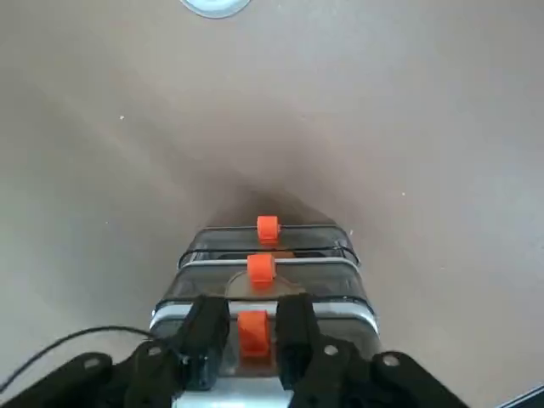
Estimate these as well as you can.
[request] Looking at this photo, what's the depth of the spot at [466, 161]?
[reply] Approximately 24.9 cm
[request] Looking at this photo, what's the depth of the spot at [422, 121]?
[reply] Approximately 23.9 cm
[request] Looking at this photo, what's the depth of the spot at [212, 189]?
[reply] Approximately 26.9 cm
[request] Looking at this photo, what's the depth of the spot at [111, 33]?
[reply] Approximately 22.9 cm
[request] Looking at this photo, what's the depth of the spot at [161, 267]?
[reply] Approximately 30.0 cm
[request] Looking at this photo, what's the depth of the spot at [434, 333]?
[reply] Approximately 31.1 cm
